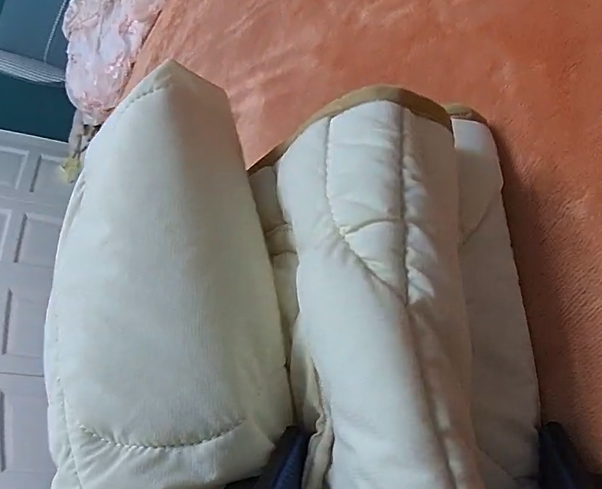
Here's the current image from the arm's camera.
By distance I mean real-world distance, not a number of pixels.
Between point (76, 116) and point (119, 136), the distance is 2.018 m.
In camera coordinates, point (76, 116) has a depth of 1.832 m.
Point (120, 4) is at a depth of 1.213 m.
The camera depth at point (291, 300) is 0.119 m.
The camera is separated from point (119, 136) by 0.126 m.
Point (284, 234) appears at a camera distance of 0.127 m.
